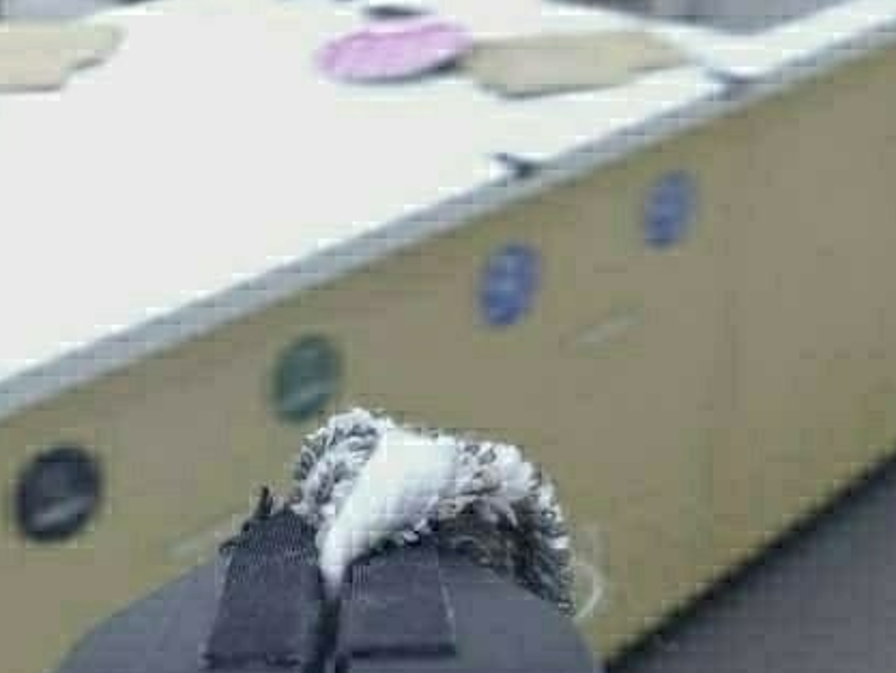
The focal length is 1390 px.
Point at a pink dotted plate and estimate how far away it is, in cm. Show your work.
Position in the image: (389, 52)
Opposite edges: (318, 61), (469, 42)
Size in the image = √((469 − 318)² + (61 − 42)²) = 152 px
Actual size ≈ 19.0 cm
Distance = focal length × actual size / size in the image = 1390 × 19.0 / 152 = 173.8 cm
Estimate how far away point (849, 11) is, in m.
1.86
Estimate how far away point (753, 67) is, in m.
1.66
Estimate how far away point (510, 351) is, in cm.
150.7
